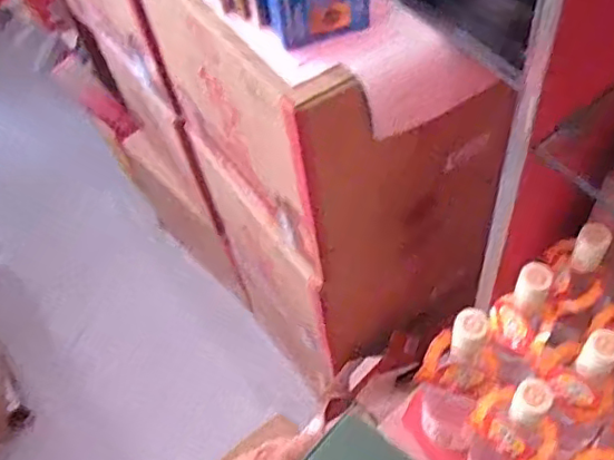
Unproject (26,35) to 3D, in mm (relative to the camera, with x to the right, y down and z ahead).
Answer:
(-810, -573, 2026)

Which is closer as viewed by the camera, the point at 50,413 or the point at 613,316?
the point at 613,316

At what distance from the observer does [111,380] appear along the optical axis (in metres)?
1.78

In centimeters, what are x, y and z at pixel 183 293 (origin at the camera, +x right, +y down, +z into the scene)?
(-32.7, 17.2, 182.5)

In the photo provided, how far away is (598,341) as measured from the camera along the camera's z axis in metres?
0.51

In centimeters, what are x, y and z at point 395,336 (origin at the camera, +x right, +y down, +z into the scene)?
(13.8, 16.6, 99.9)

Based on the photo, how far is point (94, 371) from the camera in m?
1.78

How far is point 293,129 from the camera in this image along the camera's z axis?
61.7cm

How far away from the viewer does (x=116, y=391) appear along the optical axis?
1764 millimetres

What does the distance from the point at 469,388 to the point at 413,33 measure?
34.3 cm

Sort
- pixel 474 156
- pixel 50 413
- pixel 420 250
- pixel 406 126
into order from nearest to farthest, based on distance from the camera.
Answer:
pixel 406 126, pixel 474 156, pixel 420 250, pixel 50 413

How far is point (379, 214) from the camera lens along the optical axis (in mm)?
855

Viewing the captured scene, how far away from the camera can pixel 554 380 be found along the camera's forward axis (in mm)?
566

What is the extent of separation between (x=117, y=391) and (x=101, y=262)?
34.4 cm

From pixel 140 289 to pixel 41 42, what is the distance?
0.79 meters

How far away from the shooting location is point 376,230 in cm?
87.4

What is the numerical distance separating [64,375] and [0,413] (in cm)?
40.9

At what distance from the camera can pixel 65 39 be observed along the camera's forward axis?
1.94 meters

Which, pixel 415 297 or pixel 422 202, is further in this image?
pixel 415 297

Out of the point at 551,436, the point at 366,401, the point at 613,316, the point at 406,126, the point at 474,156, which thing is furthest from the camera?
the point at 366,401

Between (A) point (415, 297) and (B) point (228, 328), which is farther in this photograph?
(B) point (228, 328)

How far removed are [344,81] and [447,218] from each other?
34.6 cm

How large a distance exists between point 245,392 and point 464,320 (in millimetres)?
1370
